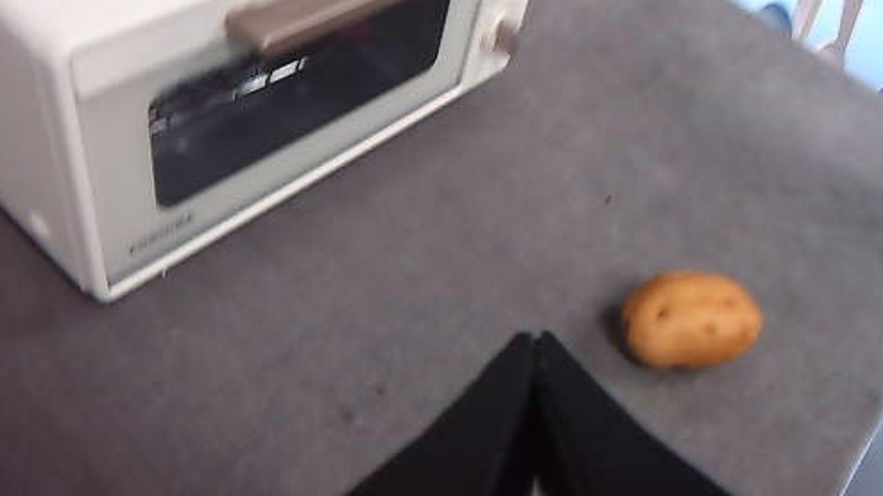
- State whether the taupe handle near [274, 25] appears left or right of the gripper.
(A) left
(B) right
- (A)
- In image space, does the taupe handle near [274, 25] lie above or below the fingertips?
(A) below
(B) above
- (B)
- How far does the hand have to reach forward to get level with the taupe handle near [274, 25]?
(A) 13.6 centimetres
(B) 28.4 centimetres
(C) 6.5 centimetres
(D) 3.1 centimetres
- (B)
